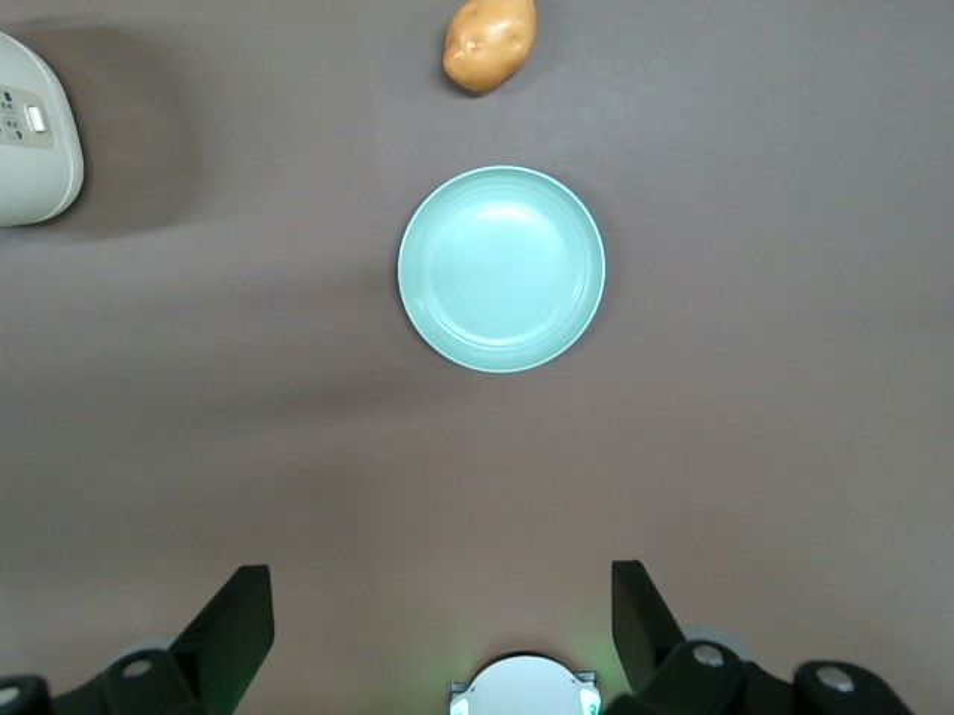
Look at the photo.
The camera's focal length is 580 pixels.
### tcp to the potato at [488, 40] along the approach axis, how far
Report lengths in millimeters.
347 millimeters

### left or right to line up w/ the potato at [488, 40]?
right

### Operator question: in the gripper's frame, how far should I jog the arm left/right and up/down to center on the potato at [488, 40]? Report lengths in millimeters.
right: 12 millimeters, up: 270 millimeters

